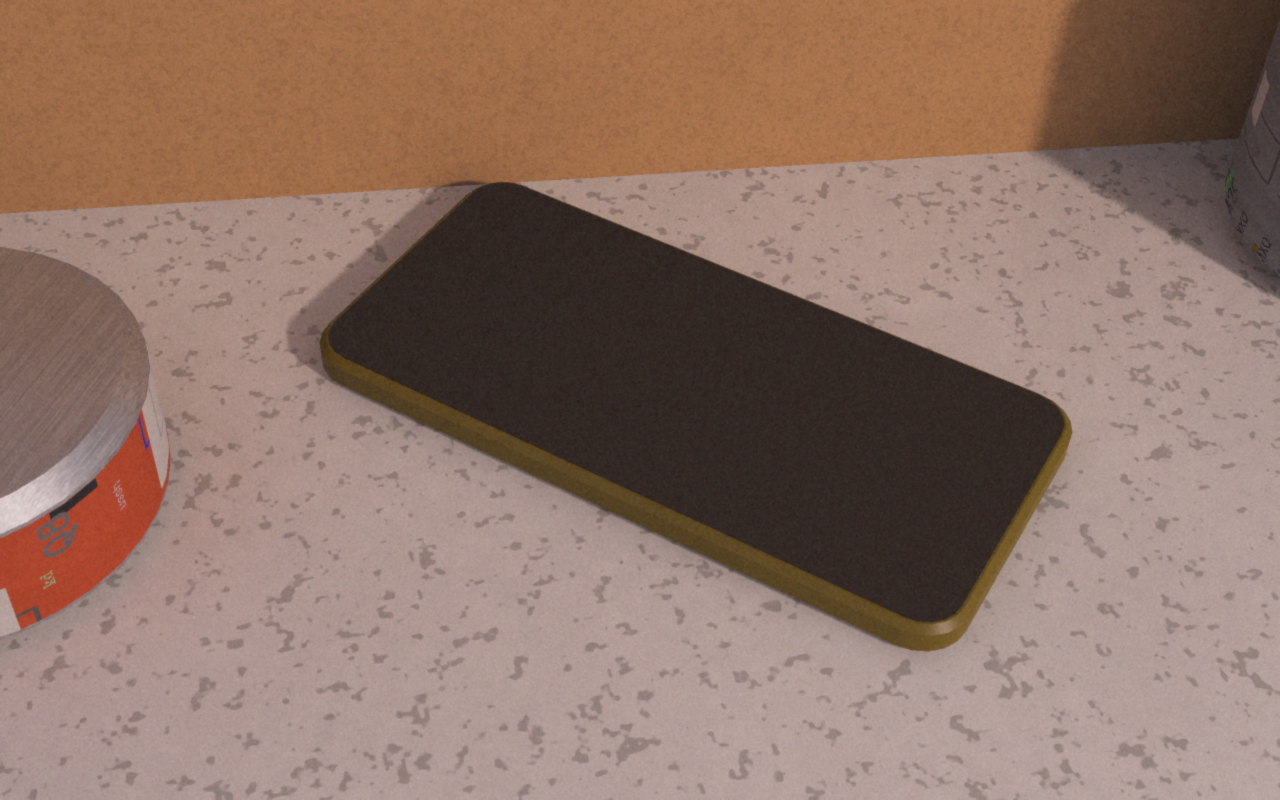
<question>What's the length of the vector from the phone at (709, 409) to pixel (455, 750)? I need it in inches. A rough figure will do. Use a full sentence.</question>
<answer>From the phone at (709, 409) to pixel (455, 750) it is 4 inches.</answer>
<question>does pixel (455, 750) sit closer to the lens than the phone at (709, 409) does</question>
<answer>Yes.</answer>
<question>Need depth of pixel (161, 384) from the camera. I need it in inches. A rough figure will do. Use a full sentence.</question>
<answer>Along the camera's viewing axis, pixel (161, 384) is 15 inches out.</answer>
